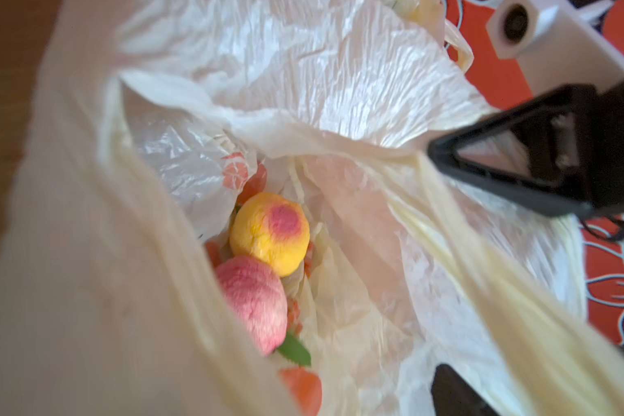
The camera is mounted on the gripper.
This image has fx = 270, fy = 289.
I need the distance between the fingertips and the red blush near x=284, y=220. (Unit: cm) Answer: around 13.6 cm
